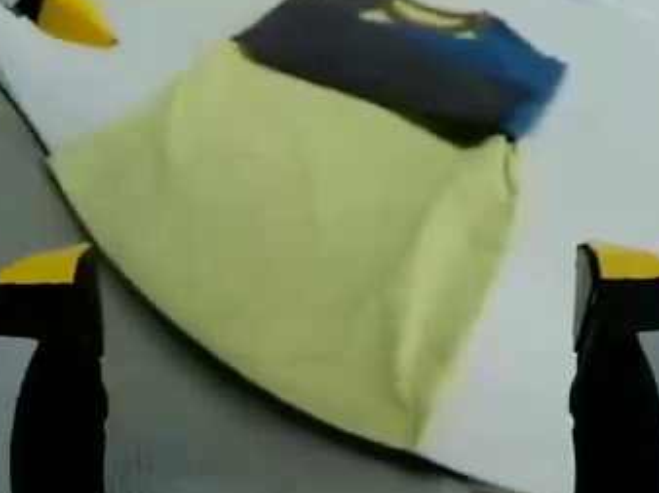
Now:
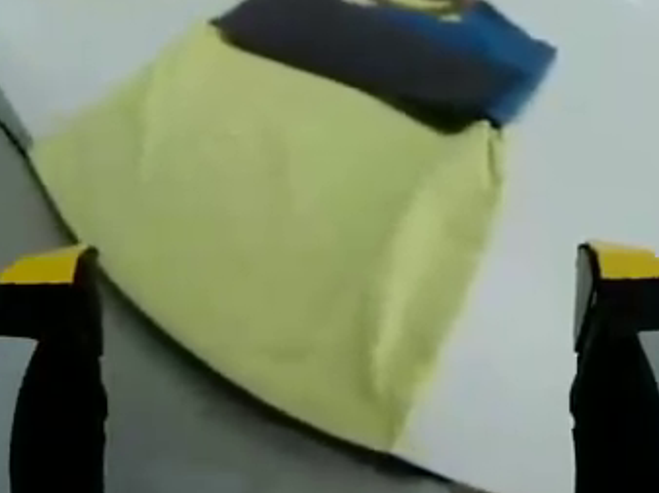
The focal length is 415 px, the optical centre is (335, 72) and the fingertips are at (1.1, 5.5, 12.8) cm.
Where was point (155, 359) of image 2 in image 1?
[178, 364]
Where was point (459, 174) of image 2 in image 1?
[476, 186]
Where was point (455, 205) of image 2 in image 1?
[472, 216]
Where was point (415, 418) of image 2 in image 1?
[436, 421]
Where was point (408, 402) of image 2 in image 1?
[429, 405]
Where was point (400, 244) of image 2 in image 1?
[420, 255]
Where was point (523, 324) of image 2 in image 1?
[537, 328]
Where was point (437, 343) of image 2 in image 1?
[457, 347]
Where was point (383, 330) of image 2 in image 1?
[404, 335]
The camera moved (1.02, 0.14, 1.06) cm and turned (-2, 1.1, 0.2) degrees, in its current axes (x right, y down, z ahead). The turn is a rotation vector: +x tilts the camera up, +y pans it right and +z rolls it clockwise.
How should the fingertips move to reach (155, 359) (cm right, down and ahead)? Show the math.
Same point in image 1: (178, 364)
Lens distortion: too large to triangulate
Depth by eye ≈ 18.3 cm
Right of the camera ≈ -10.6 cm
Down from the camera ≈ 16.9 cm
From the fingertips = (right, down, depth) − fingertips = (-10.6, 16.9, 18.3) − (1.1, 5.5, 12.8) = (-11.7, 11.4, 5.5) cm
Would the fingertips close on that exact spot? no
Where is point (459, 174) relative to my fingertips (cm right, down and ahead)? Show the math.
Same point in image 1: (476, 186)
Lens distortion: small
Without the rotation = (476, 186) rotated by (2, -1.1, -0.2) degrees = (466, 169)
Disparity in x = 466 − 459 = 7 px, too small to triangulate
Depth by eye ≈ 27.0 cm
Right of the camera ≈ 8.5 cm
Down from the camera ≈ 7.0 cm
From the fingertips = (right, down, depth) − fingertips = (8.5, 7.0, 27.0) − (1.1, 5.5, 12.8) = (7.4, 1.5, 14.2) cm
Would the fingertips close on that exact spot? no
